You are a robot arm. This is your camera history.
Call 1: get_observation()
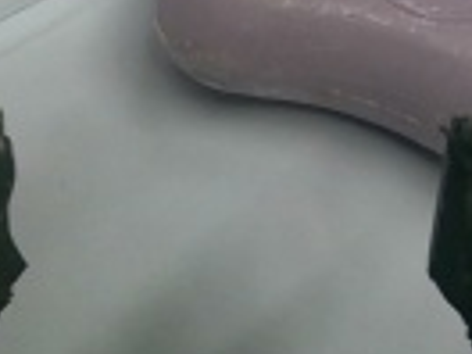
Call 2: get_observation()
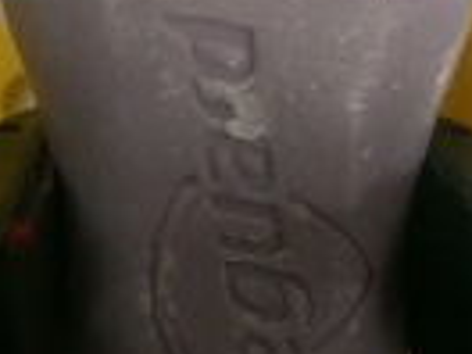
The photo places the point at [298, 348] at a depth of 0.073 m.
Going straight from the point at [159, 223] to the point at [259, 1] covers 0.022 m.
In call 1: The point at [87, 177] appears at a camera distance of 0.150 m.
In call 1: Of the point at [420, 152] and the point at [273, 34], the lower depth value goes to the point at [273, 34].
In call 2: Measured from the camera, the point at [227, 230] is 0.071 m away.
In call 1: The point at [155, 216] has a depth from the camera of 0.149 m.
